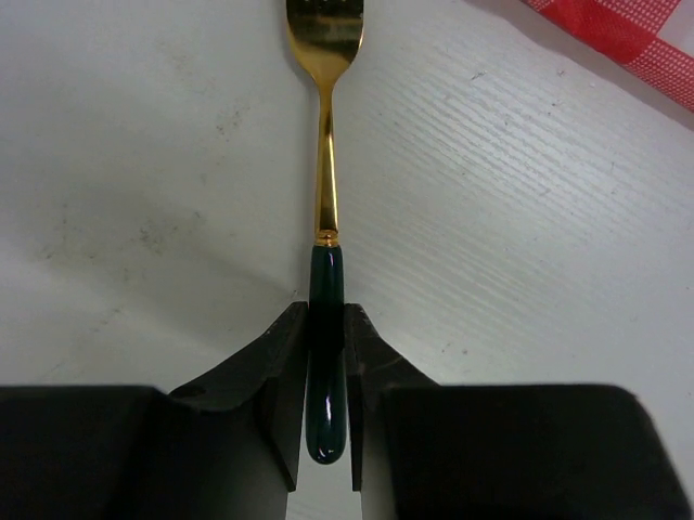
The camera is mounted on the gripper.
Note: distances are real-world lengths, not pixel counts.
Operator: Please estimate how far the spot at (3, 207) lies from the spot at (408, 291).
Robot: ~14.5 cm
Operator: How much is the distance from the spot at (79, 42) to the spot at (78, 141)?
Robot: ~3.0 cm
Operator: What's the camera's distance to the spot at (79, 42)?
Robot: ~13.3 cm
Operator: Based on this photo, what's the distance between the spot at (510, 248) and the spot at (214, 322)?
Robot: ~11.5 cm
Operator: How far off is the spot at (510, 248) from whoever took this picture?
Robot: ~16.0 cm
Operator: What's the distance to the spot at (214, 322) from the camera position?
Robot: ~15.9 cm
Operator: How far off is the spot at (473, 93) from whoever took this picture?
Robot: ~14.5 cm
